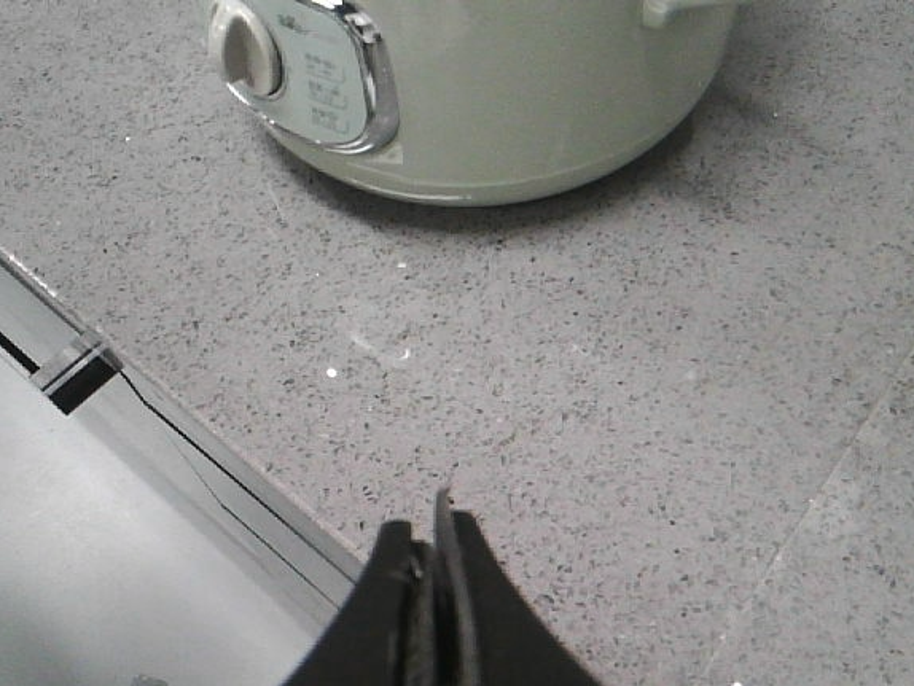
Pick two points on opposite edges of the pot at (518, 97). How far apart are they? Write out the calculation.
Actual size ≈ 20.0 cm
Opposite edges: (241, 103), (696, 103)
Apparent size = 696 - 241 = 455 px
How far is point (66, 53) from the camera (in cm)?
44.6
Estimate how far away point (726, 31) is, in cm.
33.8
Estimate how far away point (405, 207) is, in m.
0.373
